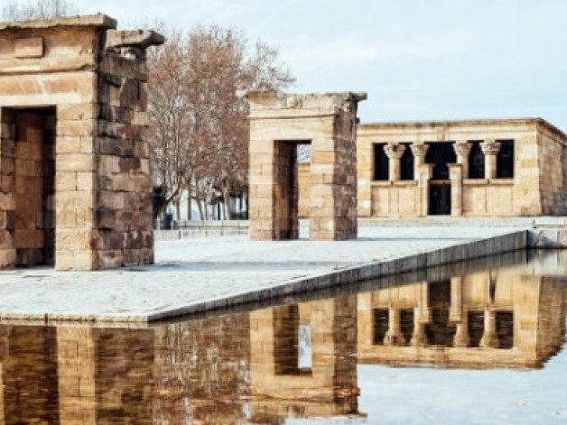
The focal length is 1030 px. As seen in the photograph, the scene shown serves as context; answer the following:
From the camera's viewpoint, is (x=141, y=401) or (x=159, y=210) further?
(x=159, y=210)

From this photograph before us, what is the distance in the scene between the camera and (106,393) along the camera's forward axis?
6.01 m

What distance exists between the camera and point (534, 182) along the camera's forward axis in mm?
44293

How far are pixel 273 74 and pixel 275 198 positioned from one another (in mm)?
25883

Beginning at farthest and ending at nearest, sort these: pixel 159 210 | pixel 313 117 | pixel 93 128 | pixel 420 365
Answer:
pixel 159 210, pixel 313 117, pixel 93 128, pixel 420 365

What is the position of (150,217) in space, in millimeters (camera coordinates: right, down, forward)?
(-2141, 73, 16538)

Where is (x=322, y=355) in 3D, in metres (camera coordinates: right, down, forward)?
(0.29, 1.07, 7.71)

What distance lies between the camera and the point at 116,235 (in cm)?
1546

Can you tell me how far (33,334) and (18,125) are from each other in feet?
26.9

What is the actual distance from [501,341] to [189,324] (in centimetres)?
277

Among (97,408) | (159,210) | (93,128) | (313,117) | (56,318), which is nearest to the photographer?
(97,408)

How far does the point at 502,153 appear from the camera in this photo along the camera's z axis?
47.1m

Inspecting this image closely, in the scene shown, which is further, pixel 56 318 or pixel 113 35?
pixel 113 35

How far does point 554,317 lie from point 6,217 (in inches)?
345

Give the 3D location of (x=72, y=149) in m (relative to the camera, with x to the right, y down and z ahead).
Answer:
(-3.06, -0.92, 14.91)

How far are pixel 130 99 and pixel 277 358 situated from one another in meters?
9.08

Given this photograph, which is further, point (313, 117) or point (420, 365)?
point (313, 117)

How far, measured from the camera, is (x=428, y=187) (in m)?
46.0

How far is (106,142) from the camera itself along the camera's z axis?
15145 mm

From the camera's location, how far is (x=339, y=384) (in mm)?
6387

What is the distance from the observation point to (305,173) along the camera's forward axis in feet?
157

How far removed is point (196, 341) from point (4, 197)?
834 centimetres

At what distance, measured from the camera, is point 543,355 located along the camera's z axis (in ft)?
25.3
